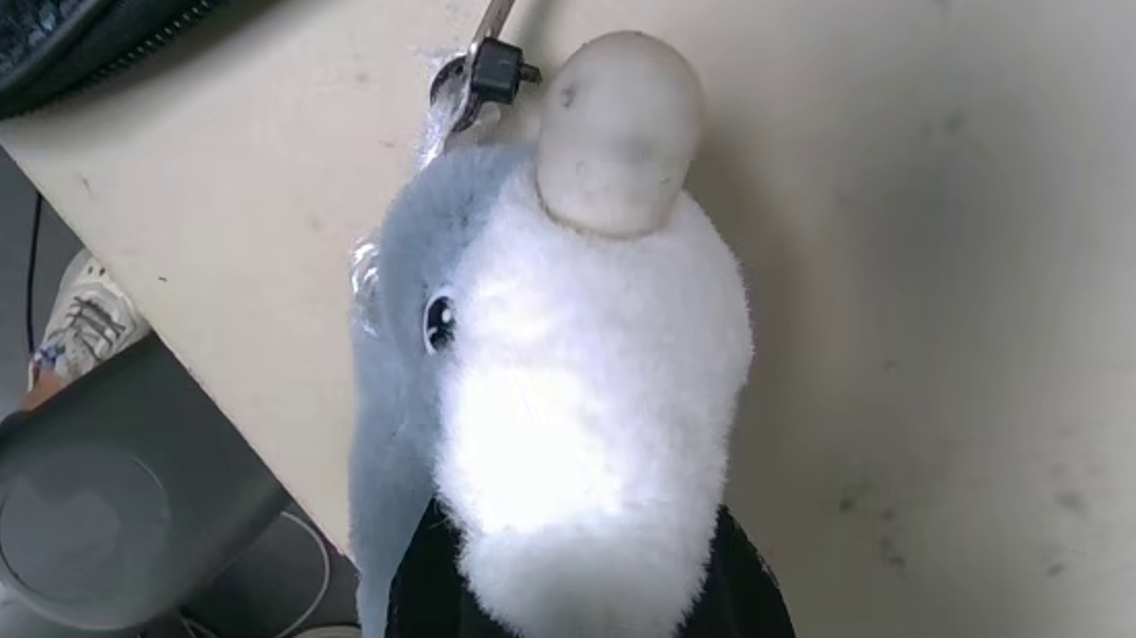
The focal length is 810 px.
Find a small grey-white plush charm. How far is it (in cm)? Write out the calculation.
Pixel: (554, 348)
Edges: (495, 615), (619, 35)
Span in the image = √((619 − 495)² + (615 − 35)²) = 593 px
Physical span ≈ 5.6 cm
Distance = focal length × physical span ÷ span in the image = 810 × 5.6 ÷ 593 = 7.6 cm
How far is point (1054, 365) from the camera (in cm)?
12.6
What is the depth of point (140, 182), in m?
0.131
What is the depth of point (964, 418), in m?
0.129
